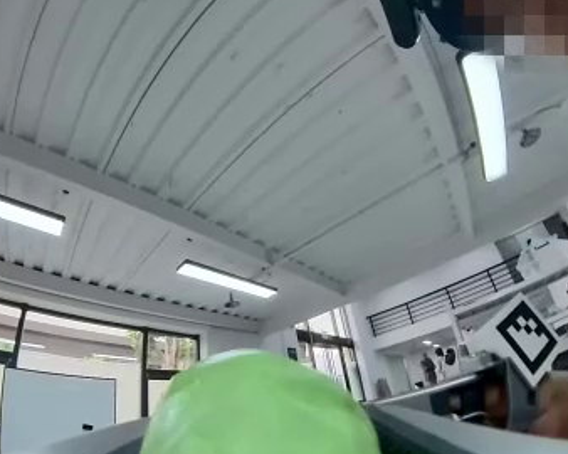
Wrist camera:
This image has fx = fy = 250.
Checking: how far is the surface at (506,276) from the surface at (68,234)?

10.48 m

Tell me the distance from the viewpoint to the surface at (484,168).

1.74 m

The surface at (506,276) vs the surface at (128,417), which is nearer the lens?

The surface at (128,417)

